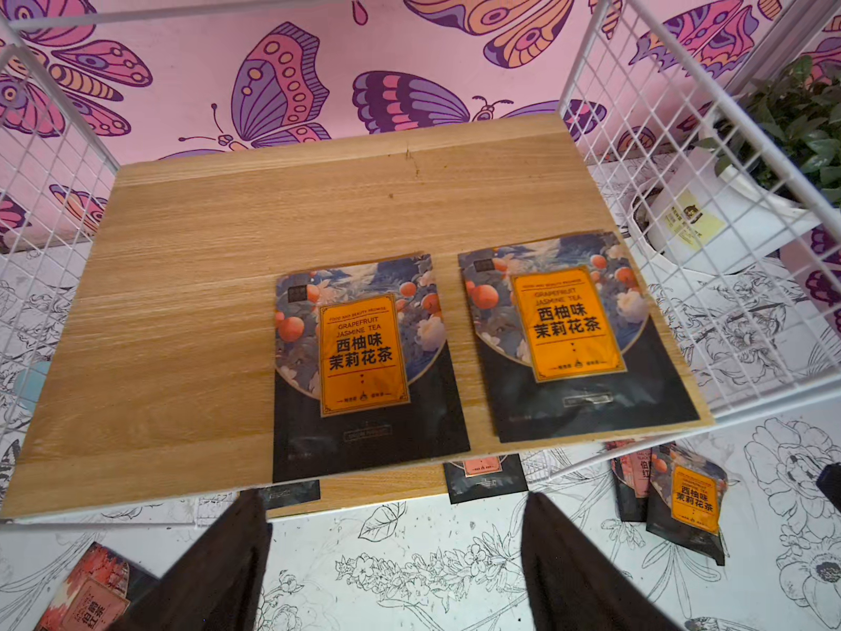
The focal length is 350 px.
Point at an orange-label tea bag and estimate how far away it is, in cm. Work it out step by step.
Location: (365, 382)
Edge pixels: (349, 302), (366, 409)
Size in pixels = √((366 − 349)² + (409 − 302)²) = 108 px
Real size ≈ 4.9 cm
Distance from the camera = focal length × real size / size in pixels = 350 × 4.9 / 108 = 15.9 cm
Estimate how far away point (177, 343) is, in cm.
17.0
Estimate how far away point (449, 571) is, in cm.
33.6
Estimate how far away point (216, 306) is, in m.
0.178
